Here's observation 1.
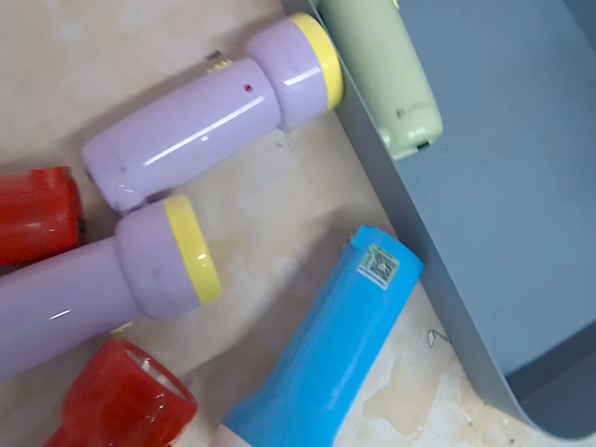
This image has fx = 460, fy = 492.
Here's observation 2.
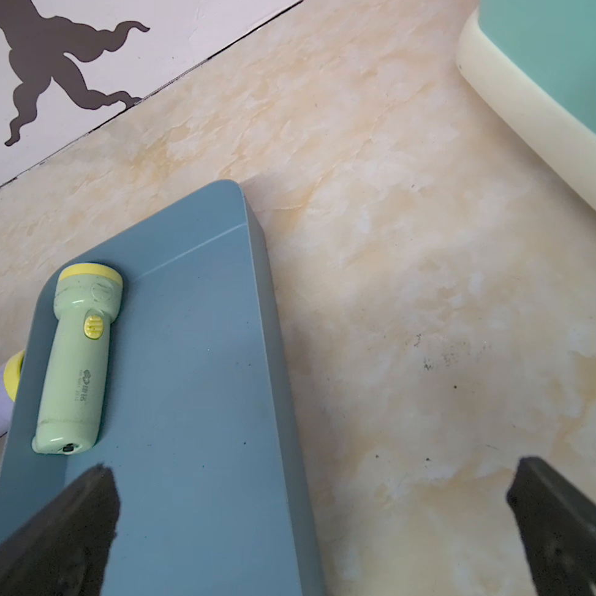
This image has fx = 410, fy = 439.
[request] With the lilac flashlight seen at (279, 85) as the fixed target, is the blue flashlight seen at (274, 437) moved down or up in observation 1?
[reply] Up
